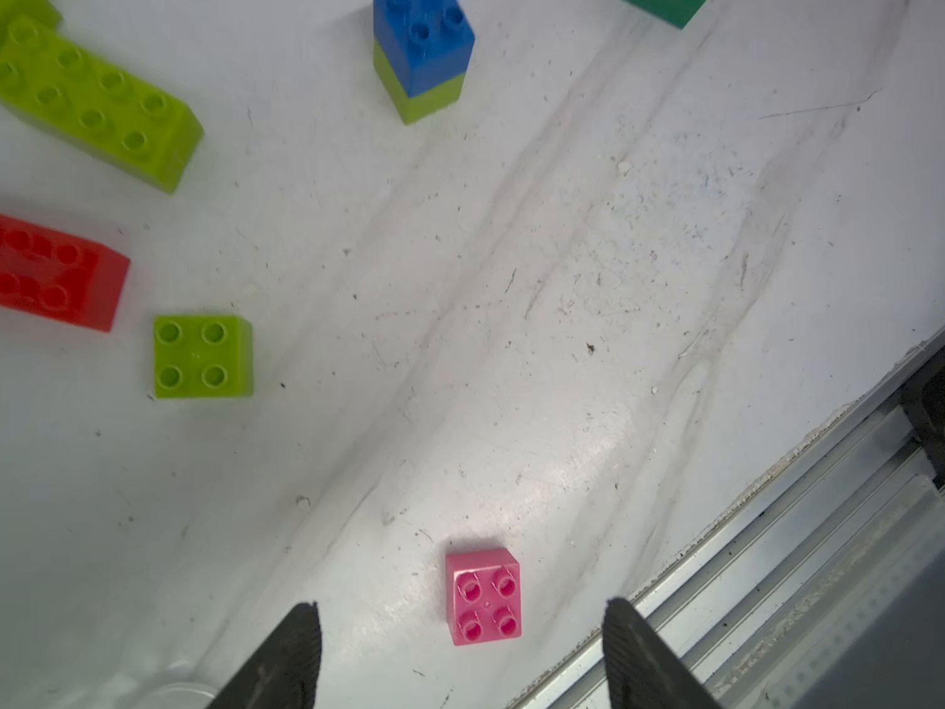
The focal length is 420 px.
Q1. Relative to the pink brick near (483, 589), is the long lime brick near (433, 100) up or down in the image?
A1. up

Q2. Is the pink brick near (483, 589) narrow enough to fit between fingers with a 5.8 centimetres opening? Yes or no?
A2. yes

